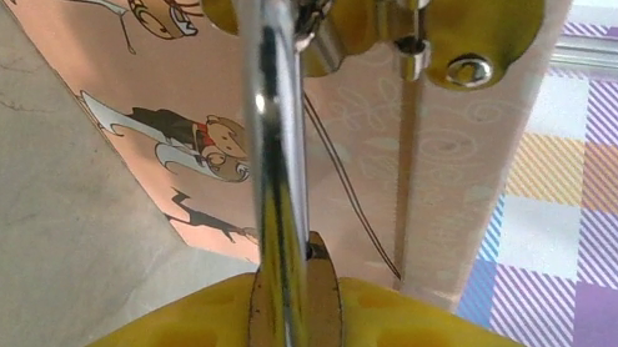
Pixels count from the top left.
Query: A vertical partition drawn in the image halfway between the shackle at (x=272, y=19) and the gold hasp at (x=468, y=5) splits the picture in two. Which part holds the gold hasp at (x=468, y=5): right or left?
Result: right
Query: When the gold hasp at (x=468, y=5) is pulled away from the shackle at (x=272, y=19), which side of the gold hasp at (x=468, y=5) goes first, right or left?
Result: right
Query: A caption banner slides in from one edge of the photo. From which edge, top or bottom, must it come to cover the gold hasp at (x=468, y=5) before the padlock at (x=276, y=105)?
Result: top
